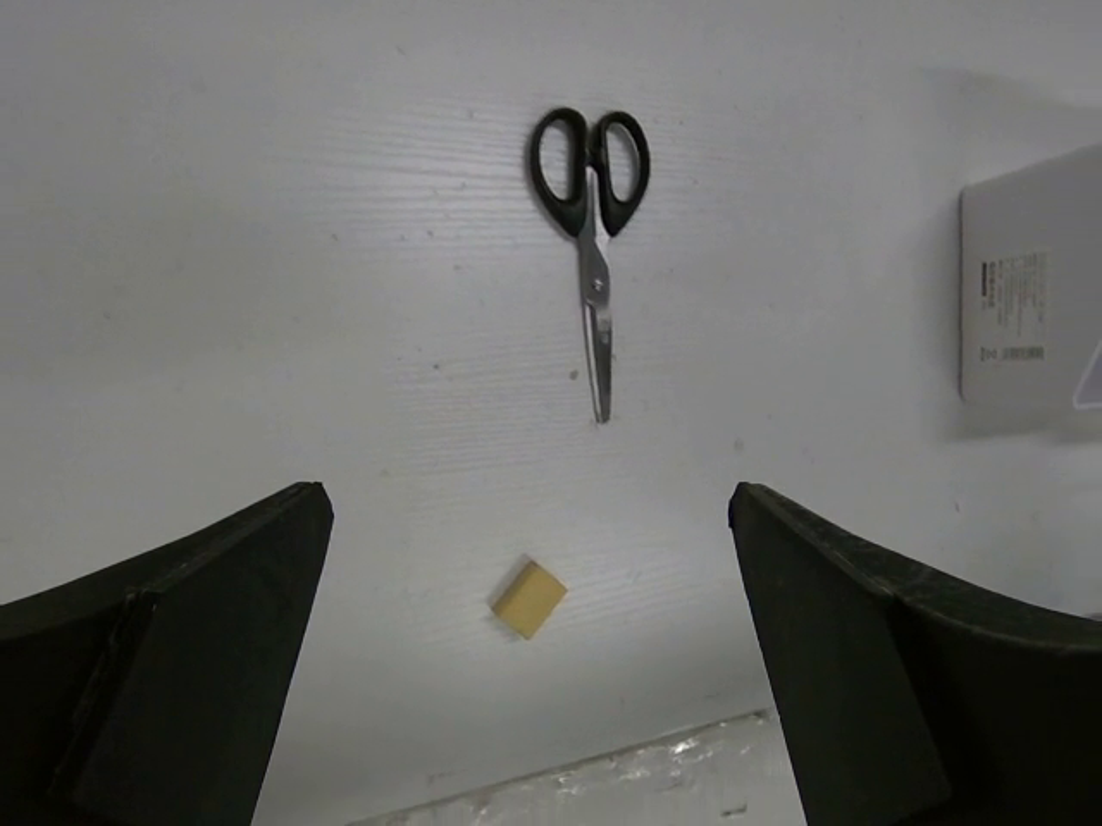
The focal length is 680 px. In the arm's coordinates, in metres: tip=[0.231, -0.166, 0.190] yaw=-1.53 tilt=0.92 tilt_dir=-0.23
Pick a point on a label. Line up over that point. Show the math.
Label: pixel (1030, 298)
Spot straight below the gripper: (416, 452)
Error right in the image ≈ 0.351 m
Error up in the image ≈ 0.083 m
Image right, in the arm's axes = (cos(yaw), sin(yaw)) = (cos(-1.53), sin(-1.53)) = (0.041, -0.999)
Image up, in the arm's axes = (-sin(yaw), cos(yaw)) = (0.999, 0.041)
Move = error right × image right + error up × image up = 0.351 × (0.041, -0.999) + 0.083 × (0.999, 0.041) = (0.097, -0.347) m
New position = tip + move = (0.231, -0.166) + (0.097, -0.347) = (0.328, -0.513) m
Length of the move = √(0.097² + (-0.347)²) = 0.360 m
Lined up before the move (within 0.02 m)? 0.360 ≥ 0.02, so no
